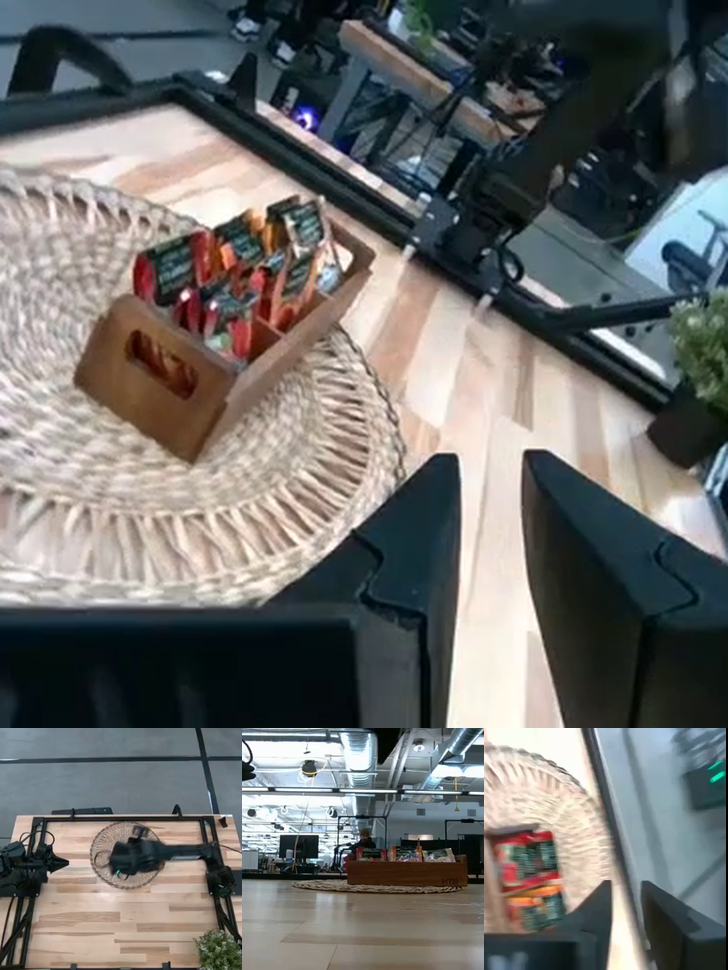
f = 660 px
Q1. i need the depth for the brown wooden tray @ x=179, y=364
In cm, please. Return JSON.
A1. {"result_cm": 32.9}

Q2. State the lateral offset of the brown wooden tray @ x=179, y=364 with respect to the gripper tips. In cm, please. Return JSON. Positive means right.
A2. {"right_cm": -13.9}

